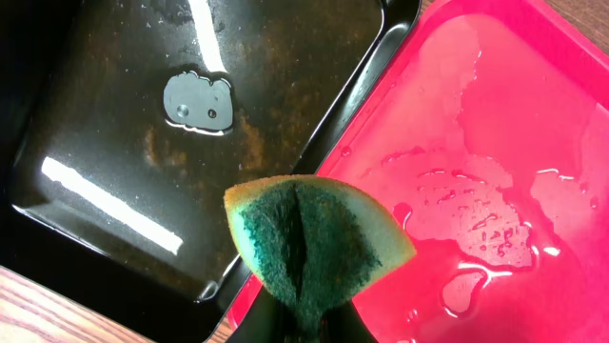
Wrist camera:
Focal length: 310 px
At what distance from the camera does the point at (444, 285) appear?
[a] 23.8 cm [b] 11.5 cm
a
Please tell me the depth of the point at (166, 109) as seen from the camera.
[a] 20.8 cm [b] 35.4 cm
a
Tell me how far it is between the point at (429, 228) and the point at (578, 88).
[a] 6.2 cm [b] 29.7 cm [c] 13.6 cm
c
